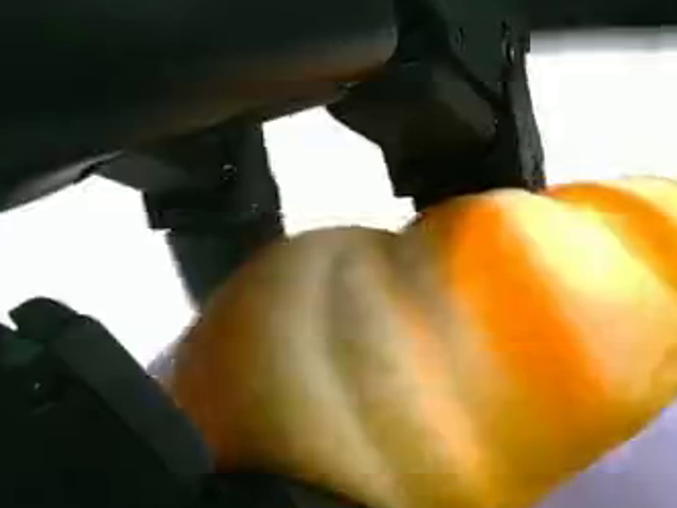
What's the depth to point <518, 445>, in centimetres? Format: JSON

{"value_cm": 9.8}

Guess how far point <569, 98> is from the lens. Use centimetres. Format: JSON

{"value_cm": 41.3}

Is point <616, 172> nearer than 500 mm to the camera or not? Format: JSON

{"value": true}

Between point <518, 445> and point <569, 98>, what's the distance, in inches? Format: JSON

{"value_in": 13.6}

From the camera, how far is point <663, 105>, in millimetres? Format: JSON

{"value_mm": 403}

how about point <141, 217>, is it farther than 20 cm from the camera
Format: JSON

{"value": true}

